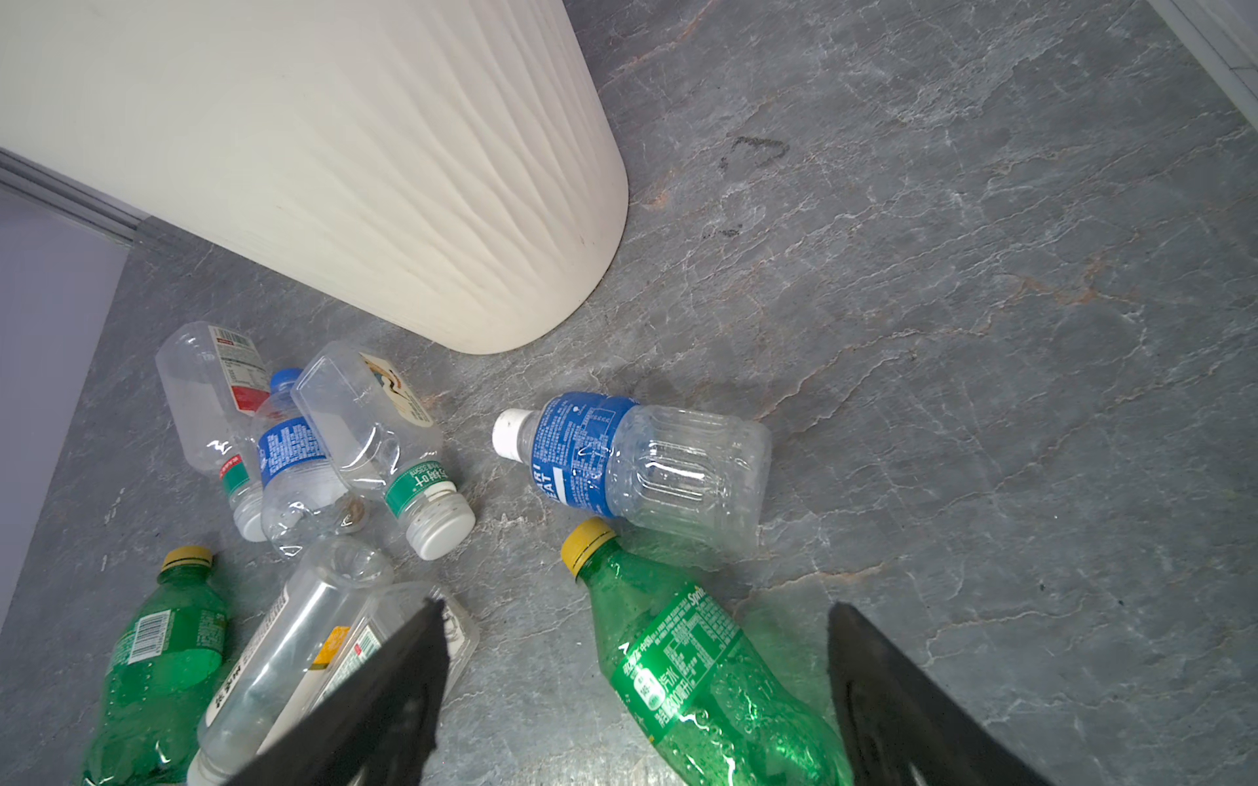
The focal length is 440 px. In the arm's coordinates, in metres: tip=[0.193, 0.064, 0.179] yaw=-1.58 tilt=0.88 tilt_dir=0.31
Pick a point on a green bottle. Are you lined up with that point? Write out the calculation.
Green bottle: at (723, 722)
Spot straight below the gripper: (740, 584)
Gap right in the picture ≈ -0.004 m
Gap up in the picture ≈ -0.046 m
Picture right, in the arm's axes = (cos(yaw), sin(yaw)) = (cos(-1.58), sin(-1.58)) = (-0.009, -1.000)
Picture up, in the arm's axes = (-sin(yaw), cos(yaw)) = (1.000, -0.009)
Move = gap right × picture right + gap up × picture up = -0.004 × (-0.009, -1.000) + (-0.046) × (1.000, -0.009) = (-0.046, 0.004) m
Target = tip + move = (0.193, 0.064) + (-0.046, 0.004) = (0.147, 0.068) m
Length of the move = √((-0.046)² + 0.004²) = 0.046 m
Lined up (within 0.02 m)? 0.046 ≥ 0.02, so no
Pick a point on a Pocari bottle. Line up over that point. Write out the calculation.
Pocari bottle: at (670, 467)
Spot straight below the gripper: (740, 584)
Gap right in the picture ≈ -0.020 m
Gap up in the picture ≈ 0.052 m
Picture right, in the arm's axes = (cos(yaw), sin(yaw)) = (cos(-1.58), sin(-1.58)) = (-0.009, -1.000)
Picture up, in the arm's axes = (-sin(yaw), cos(yaw)) = (1.000, -0.009)
Move = gap right × picture right + gap up × picture up = -0.020 × (-0.009, -1.000) + 0.052 × (1.000, -0.009) = (0.052, 0.020) m
Target = tip + move = (0.193, 0.064) + (0.052, 0.020) = (0.245, 0.084) m
Length of the move = √(0.052² + 0.020²) = 0.056 m
Lined up before the move (within 0.02 m)? 0.056 ≥ 0.02, so no
